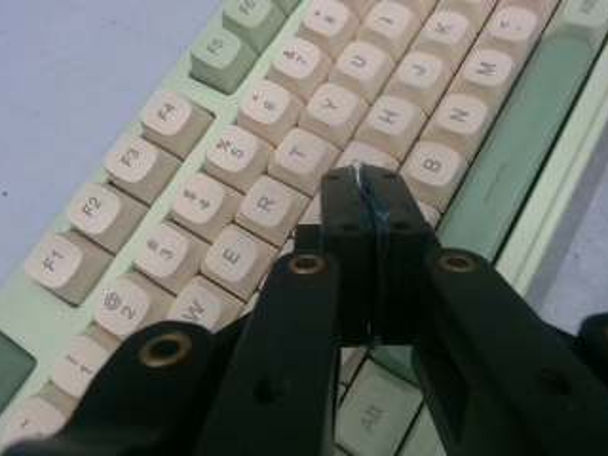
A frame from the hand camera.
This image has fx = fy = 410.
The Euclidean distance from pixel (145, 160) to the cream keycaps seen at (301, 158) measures 5 centimetres.
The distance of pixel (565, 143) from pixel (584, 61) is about 3 centimetres.
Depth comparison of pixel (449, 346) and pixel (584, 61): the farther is pixel (584, 61).
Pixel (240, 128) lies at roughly 13 centimetres from the camera.
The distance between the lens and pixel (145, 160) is 13 centimetres.
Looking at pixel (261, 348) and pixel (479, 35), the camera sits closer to pixel (261, 348).
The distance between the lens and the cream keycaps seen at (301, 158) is 13 centimetres.
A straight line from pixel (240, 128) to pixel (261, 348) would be 9 centimetres long.
